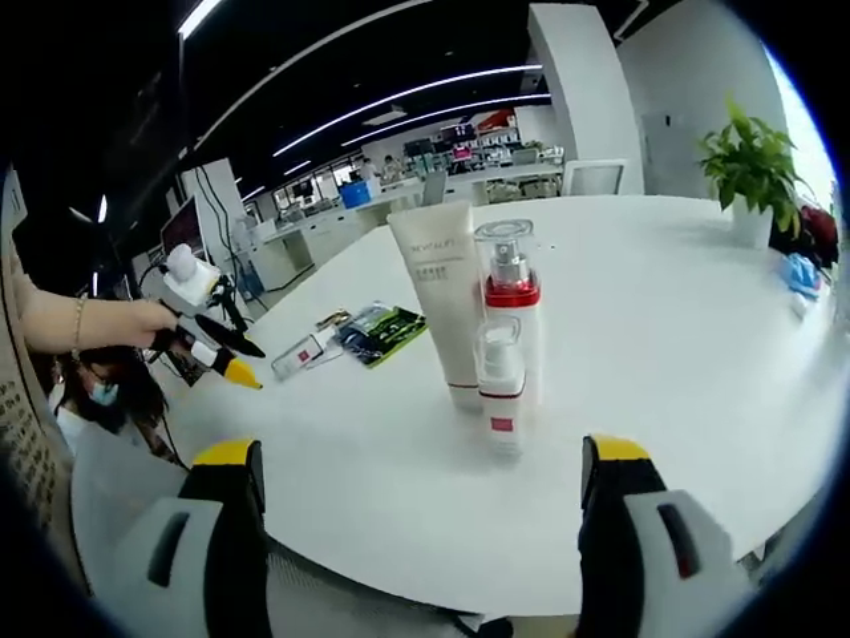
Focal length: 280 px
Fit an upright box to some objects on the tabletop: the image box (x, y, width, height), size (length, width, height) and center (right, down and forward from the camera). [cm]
clear small bottle: [474, 316, 52, 140]; [5.0, 2.7, 11.8]; [5.7, 5.5, 18.7] cm

